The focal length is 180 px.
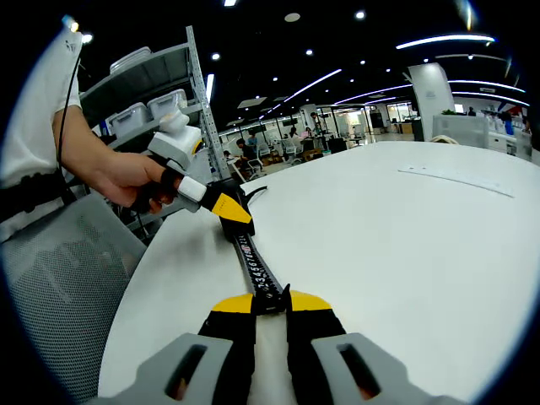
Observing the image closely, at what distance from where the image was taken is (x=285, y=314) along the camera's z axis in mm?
114

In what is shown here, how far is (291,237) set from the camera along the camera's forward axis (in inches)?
8.59

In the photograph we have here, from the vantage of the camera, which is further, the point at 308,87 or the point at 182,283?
the point at 308,87

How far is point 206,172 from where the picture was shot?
1219mm

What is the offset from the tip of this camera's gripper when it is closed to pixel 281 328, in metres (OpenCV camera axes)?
(0.002, 0.021, -0.021)

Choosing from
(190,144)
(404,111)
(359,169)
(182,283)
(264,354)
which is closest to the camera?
(264,354)

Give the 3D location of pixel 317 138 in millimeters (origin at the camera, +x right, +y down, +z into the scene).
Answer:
(1227, -1908, 4487)

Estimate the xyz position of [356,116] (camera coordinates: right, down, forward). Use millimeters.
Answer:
(2830, -3136, 4959)

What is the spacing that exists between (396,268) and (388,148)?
717mm

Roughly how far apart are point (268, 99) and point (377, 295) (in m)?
5.840

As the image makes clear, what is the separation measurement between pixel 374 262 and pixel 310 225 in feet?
0.354

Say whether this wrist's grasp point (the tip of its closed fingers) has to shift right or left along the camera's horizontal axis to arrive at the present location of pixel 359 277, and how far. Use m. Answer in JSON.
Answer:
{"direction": "right", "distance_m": 0.067}

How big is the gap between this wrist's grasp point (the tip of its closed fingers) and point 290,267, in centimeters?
4.4

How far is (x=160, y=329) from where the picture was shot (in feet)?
0.375

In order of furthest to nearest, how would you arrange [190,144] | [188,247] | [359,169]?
[359,169] → [188,247] → [190,144]

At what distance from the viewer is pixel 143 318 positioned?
0.128m

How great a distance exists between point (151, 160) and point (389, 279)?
0.296 metres

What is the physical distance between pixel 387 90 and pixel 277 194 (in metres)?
6.747

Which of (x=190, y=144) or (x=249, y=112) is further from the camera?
(x=249, y=112)

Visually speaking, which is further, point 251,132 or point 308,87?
point 251,132

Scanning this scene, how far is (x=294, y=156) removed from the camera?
15.664 feet

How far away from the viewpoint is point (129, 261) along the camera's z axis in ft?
0.854

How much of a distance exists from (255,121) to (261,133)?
21.13 inches

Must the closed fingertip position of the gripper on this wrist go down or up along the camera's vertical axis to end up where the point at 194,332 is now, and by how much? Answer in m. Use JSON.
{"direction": "down", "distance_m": 0.040}

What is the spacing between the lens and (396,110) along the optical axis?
4462 millimetres

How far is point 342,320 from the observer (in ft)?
0.316

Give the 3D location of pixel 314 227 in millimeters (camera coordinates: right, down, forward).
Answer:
(54, 24, 224)
